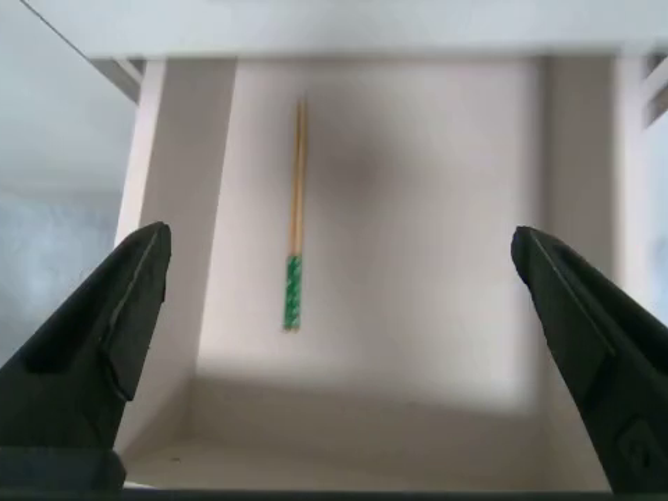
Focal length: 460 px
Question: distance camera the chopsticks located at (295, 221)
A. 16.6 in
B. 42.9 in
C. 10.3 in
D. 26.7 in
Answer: A

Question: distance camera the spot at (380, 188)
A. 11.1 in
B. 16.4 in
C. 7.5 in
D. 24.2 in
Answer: B

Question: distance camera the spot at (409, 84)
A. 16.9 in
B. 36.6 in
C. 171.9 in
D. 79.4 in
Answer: A

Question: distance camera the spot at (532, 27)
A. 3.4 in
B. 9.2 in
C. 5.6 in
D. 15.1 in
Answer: B

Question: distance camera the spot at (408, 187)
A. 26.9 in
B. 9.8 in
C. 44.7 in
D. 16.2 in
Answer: D

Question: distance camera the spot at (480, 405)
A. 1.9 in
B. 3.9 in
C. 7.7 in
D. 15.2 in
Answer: D

